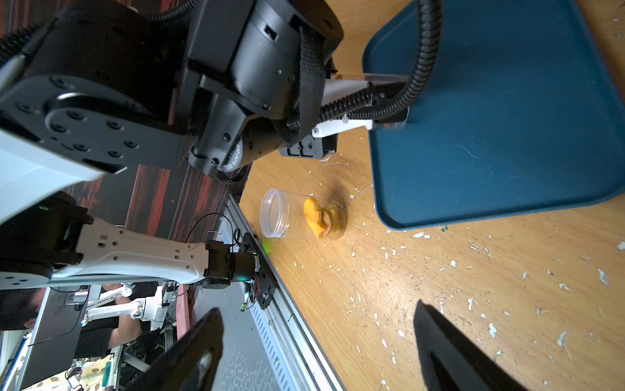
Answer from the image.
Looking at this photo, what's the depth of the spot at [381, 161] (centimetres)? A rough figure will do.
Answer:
Looks like 33 centimetres.
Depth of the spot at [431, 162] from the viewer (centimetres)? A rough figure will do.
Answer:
Somewhere near 27 centimetres.
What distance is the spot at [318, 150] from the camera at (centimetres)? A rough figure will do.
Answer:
The spot at [318, 150] sits about 24 centimetres away.
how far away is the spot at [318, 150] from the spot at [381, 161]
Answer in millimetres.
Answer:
They're about 128 millimetres apart.
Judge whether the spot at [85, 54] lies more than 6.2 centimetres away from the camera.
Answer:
Yep
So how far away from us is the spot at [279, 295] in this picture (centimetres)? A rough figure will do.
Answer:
The spot at [279, 295] sits about 46 centimetres away.
